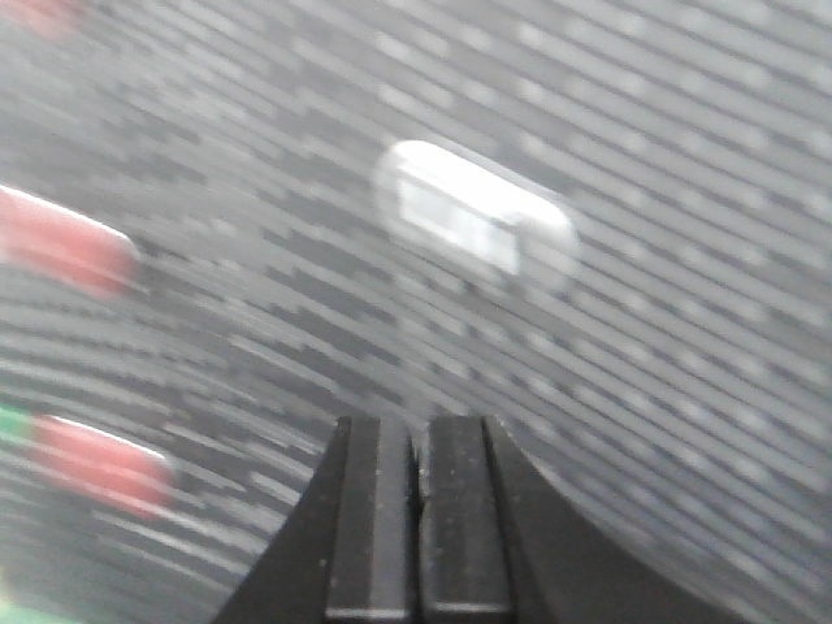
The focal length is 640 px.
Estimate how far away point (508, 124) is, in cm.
21.5
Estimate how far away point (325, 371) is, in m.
0.29
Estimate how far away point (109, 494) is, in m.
0.33
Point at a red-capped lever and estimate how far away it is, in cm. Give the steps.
Position in the image: (50, 239)
Edge pixels: (49, 275), (73, 212)
Size in the image = √((73 − 49)² + (275 − 212)²) = 67 px
Actual size ≈ 3.1 cm
Distance from the camera = focal length × actual size ÷ size in the image = 640 × 3.1 ÷ 67 = 29.6 cm
